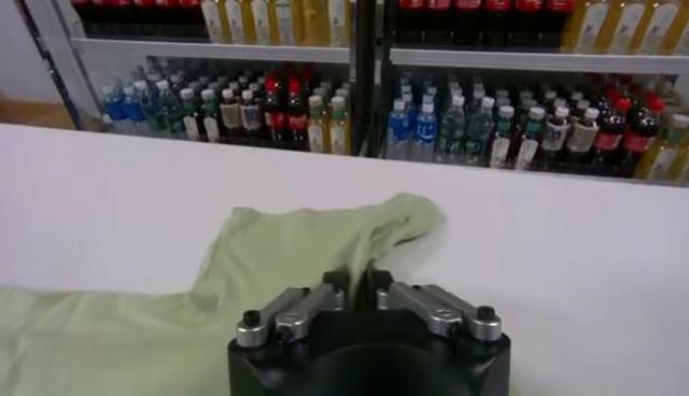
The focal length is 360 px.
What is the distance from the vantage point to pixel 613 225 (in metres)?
0.26

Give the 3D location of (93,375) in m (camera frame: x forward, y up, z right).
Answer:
(0.186, -0.091, -0.135)

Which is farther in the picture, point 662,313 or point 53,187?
point 53,187

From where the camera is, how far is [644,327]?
19.4 centimetres

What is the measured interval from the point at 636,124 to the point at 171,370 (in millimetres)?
1153

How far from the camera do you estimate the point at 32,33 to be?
1019 mm

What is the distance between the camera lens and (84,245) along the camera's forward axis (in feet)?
0.83

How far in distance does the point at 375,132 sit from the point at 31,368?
3.183 ft

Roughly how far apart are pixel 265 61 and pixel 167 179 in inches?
40.80

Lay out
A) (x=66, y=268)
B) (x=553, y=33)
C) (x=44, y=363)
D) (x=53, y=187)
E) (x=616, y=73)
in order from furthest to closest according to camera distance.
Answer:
(x=616, y=73), (x=553, y=33), (x=53, y=187), (x=66, y=268), (x=44, y=363)

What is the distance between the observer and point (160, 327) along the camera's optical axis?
211mm

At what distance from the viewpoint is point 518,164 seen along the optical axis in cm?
103.8

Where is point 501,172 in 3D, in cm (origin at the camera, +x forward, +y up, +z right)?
(31.9, 2.6, 13.7)

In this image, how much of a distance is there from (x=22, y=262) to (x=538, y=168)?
1115 mm

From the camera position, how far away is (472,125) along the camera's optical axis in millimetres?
1006

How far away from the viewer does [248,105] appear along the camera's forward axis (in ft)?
3.63

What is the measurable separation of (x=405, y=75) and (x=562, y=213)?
977 mm

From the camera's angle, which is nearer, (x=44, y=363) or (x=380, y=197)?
(x=44, y=363)

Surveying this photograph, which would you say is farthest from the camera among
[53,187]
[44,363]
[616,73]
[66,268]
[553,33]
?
[616,73]

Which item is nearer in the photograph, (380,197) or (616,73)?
(380,197)

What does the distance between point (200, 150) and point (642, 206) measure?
394 millimetres

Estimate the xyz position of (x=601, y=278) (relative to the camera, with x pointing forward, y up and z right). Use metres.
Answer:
(0.222, -0.048, 0.158)

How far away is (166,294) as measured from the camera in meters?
0.22
